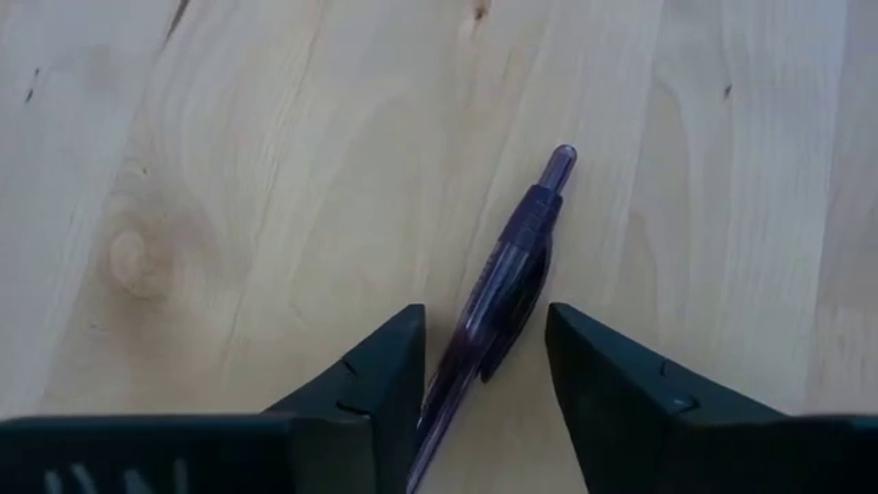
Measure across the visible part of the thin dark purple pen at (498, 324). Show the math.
Physical size ≈ 1.5 cm
Opposite edges: (463, 307), (519, 335)
Size in the image = √((519 - 463)² + (335 - 307)²) = 63 px
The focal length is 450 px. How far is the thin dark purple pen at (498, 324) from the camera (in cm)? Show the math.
Distance from the camera = focal length × physical size / size in the image = 450 × 1.5 / 63 = 10.7 cm
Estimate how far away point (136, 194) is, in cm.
12.8
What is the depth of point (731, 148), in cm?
11.7
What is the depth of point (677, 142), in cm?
11.9
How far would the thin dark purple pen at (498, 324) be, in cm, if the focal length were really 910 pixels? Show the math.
Distance from the camera = focal length × physical size / size in the image = 910 × 1.5 / 63 = 21.7 cm
